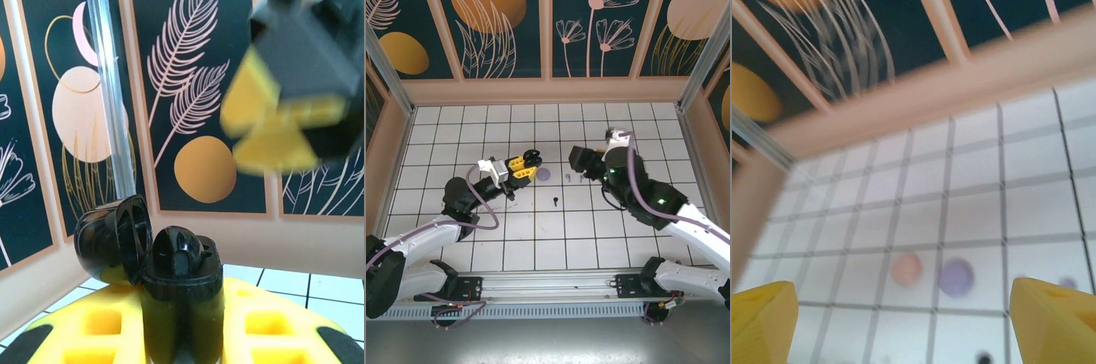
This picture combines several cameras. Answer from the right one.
**width of the pink case at pixel (906, 269) (metres)?**
0.049 m

